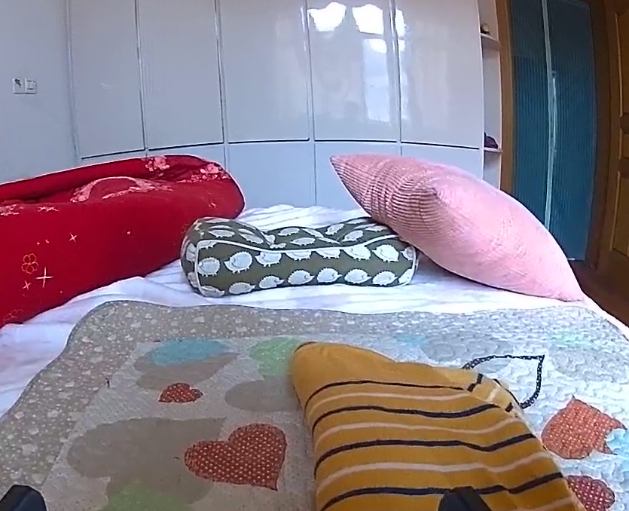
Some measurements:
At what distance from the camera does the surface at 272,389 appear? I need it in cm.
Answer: 48.5
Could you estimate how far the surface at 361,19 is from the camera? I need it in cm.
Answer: 205.2
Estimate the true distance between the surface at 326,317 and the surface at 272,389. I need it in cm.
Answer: 20.2
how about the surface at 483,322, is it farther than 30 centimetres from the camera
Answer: yes
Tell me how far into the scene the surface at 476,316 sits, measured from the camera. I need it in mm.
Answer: 693
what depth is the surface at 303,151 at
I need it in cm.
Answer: 225.6
